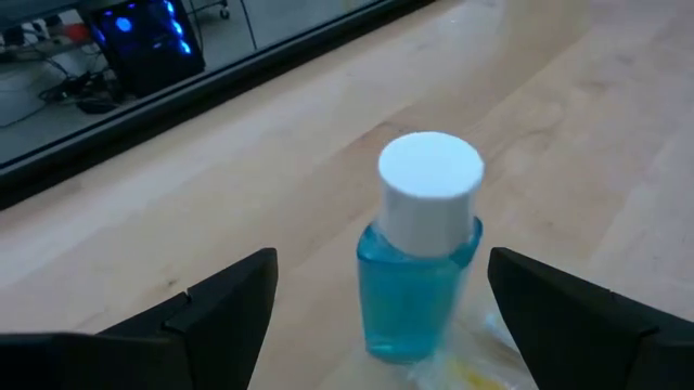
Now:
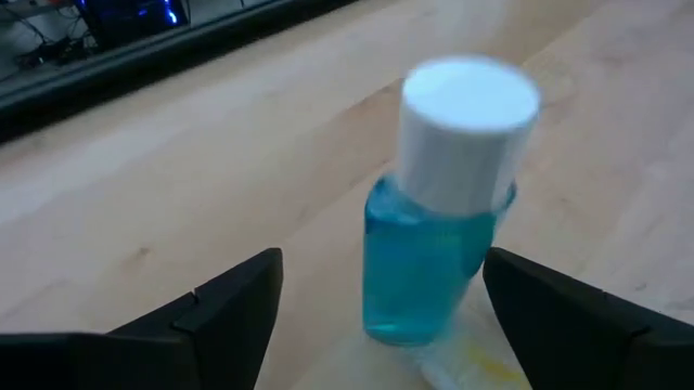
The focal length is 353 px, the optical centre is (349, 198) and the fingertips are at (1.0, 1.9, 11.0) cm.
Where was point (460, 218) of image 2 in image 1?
[434, 258]
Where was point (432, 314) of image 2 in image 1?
[423, 335]
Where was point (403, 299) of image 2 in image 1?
[394, 323]
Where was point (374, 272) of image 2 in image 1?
[367, 301]
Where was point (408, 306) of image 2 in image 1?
[398, 328]
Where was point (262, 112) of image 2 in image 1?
[272, 150]
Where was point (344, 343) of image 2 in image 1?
[347, 361]
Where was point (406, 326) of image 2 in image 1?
[401, 346]
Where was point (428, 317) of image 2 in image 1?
[420, 338]
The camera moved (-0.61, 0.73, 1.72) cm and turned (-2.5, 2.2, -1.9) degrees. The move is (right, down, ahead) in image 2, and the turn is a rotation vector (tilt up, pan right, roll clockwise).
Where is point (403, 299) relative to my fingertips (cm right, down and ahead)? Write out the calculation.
In image 1: (394, 323)
Lens distortion: small
Corrected for the turn = (394, 323) rotated by (2.5, -2.2, 1.9) degrees = (376, 307)
Parallax in x = 376 - 403 = -27 px
Pixels from centre = 376 - 349 = 27 px
Depth = (focal length · move right - pixels from centre · move ahead) / parallax = (353 · (-0.61) - 27 · 1.72) / (-27) = (-215.33 - 46.44) / (-27) = -261.77 / (-27) = 9.7 cm
Right of the camera = (x - centre x) · depth / focal length = (403 - 349) · 9.7 / 353 = 1.5 cm
Down from the camera = (y - centre y) · depth / focal length = (299 - 198) · 9.7 / 353 = 2.8 cm
From the fingertips = (right, down, depth) - fingertips = (1.5, 2.8, 9.7) - (1.0, 1.9, 11.0) = (0.5, 0.9, -1.3) cm
Would the fingertips close on that exact spot? yes
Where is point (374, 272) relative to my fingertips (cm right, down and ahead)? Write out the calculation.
In image 1: (367, 301)
Lens distortion: small
Corrected for the turn = (367, 301) rotated by (2.5, -2.2, 1.9) degrees = (350, 285)
Parallax in x = 350 - 374 = -24 px
Pixels from centre = 350 - 349 = 1 px
Depth = (focal length · move right - pixels from centre · move ahead) / parallax = (353 · (-0.61) - 1 · 1.72) / (-24) = (-215.33 - 1.72) / (-24) = -217.05 / (-24) = 9.0 cm
Right of the camera = (x - centre x) · depth / focal length = (374 - 349) · 9.0 / 353 = 0.6 cm
Down from the camera = (y - centre y) · depth / focal length = (272 - 198) · 9.0 / 353 = 1.9 cm
From the fingertips = (right, down, depth) - fingertips = (0.6, 1.9, 9.0) - (1.0, 1.9, 11.0) = (-0.4, 0.0, -2.0) cm
Would the fingertips close on that exact spot? yes
